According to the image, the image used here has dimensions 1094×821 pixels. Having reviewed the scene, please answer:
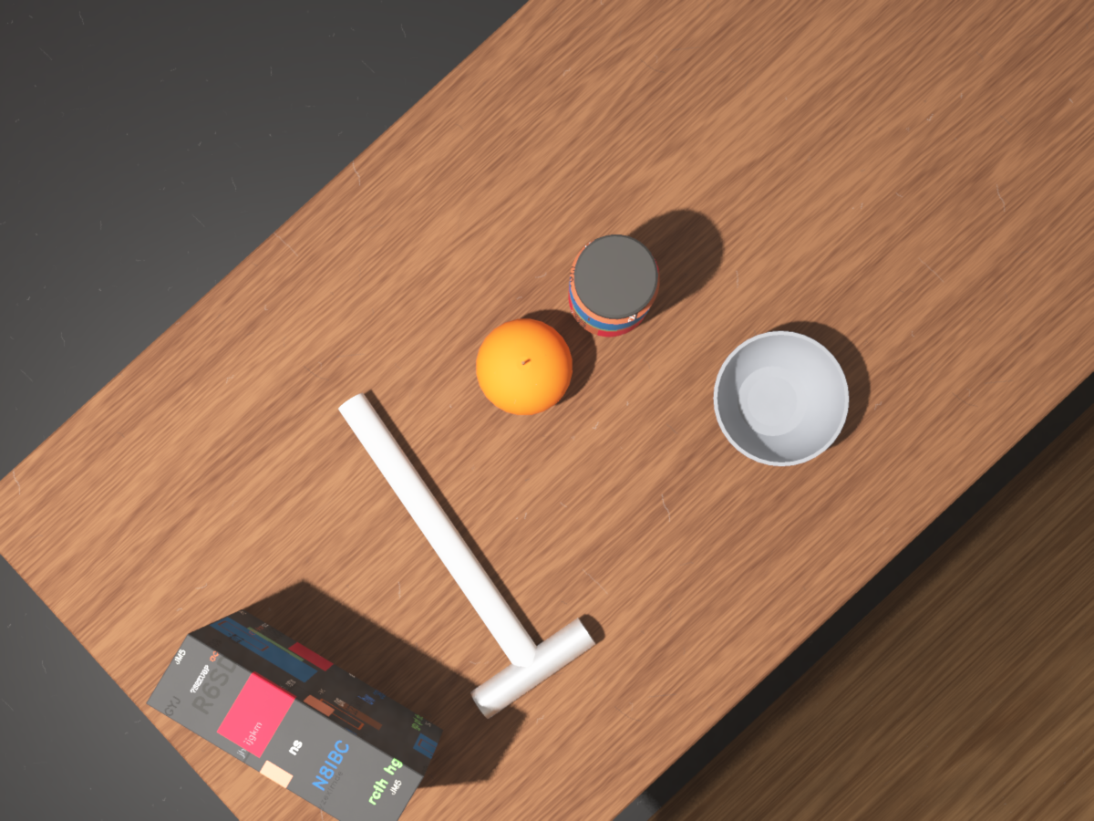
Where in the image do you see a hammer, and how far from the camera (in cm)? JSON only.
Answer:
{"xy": [468, 572], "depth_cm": 110.4}

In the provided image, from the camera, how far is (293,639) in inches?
44.29

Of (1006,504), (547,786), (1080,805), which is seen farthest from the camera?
(1006,504)

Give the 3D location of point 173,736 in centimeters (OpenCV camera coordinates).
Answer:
(-31.9, 27.8, 112.4)

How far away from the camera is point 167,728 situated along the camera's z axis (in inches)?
44.27

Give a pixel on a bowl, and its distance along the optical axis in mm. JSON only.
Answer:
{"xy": [780, 399], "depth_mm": 1131}

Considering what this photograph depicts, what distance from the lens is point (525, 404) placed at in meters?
1.075

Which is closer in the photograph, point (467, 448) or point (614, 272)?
point (614, 272)

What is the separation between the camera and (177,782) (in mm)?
1950

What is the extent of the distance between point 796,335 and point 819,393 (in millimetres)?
63

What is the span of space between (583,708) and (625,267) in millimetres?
382

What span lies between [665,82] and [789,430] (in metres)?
0.321

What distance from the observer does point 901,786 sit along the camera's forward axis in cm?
133.5

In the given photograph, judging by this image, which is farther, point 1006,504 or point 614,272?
point 1006,504

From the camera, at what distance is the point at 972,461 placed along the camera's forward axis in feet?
3.713

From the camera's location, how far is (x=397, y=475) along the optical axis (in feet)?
3.634

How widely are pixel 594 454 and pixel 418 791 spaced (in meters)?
0.323

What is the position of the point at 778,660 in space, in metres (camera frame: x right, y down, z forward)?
(0.198, 0.214, 1.125)

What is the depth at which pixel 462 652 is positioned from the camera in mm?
1126
